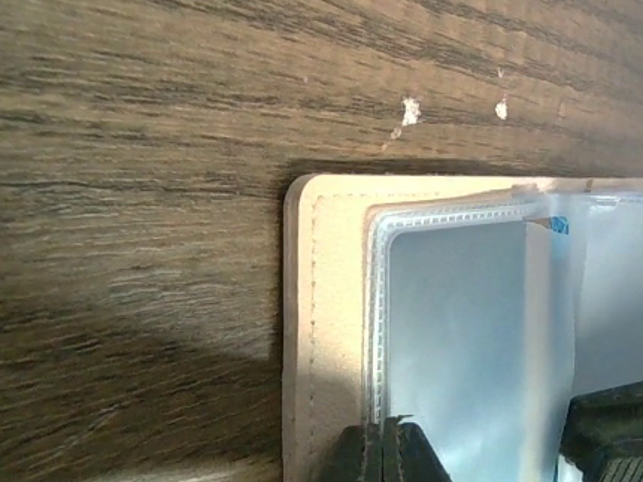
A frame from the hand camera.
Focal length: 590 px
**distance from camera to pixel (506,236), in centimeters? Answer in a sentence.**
Pixel (506,236) is at a depth of 11.6 centimeters.

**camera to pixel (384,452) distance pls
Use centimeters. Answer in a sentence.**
Pixel (384,452) appears at a camera distance of 8.1 centimeters.

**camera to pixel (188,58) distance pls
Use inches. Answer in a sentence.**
The camera is separated from pixel (188,58) by 2.9 inches.

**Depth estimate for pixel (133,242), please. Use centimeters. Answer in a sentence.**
In this image, the depth of pixel (133,242) is roughly 7.0 centimeters.

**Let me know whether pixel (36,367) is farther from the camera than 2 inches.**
Yes.

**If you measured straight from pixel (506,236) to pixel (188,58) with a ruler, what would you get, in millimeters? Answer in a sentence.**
A straight line from pixel (506,236) to pixel (188,58) would be 72 millimeters long.

